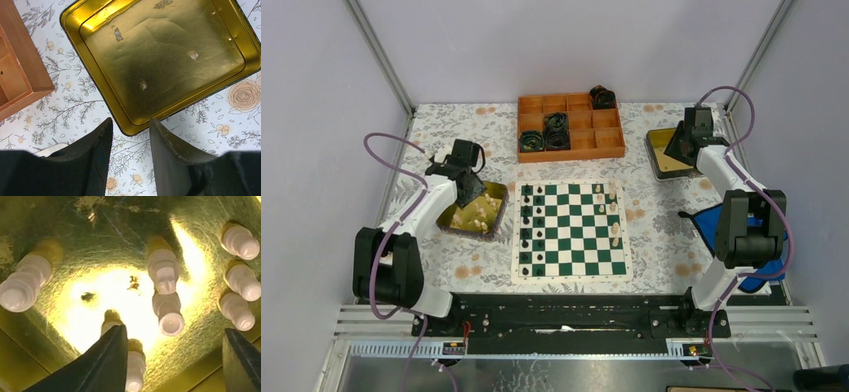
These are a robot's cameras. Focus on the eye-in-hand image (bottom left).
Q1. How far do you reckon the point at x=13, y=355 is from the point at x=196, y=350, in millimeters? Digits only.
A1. 105

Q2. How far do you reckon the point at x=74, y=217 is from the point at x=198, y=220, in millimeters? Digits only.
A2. 67

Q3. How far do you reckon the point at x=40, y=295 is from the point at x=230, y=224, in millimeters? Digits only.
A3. 113

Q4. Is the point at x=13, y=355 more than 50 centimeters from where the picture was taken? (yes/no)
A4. no

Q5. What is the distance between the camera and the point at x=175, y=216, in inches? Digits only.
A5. 8.4

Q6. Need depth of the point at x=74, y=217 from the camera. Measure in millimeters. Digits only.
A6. 214

